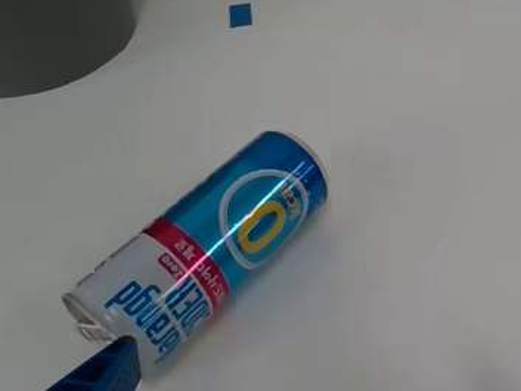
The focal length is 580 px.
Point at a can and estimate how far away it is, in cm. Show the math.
Location: (198, 251)
Opposite edges: (168, 209), (237, 291)
Apparent span = sqrt((237 - 168)^2 + (291 - 209)^2) = 107 px
Actual span ≈ 5.0 cm
Distance = focal length * actual span / apparent span = 580 * 5.0 / 107 = 27.1 cm
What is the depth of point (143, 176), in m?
0.364
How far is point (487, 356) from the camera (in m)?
0.269
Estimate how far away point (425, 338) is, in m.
0.277
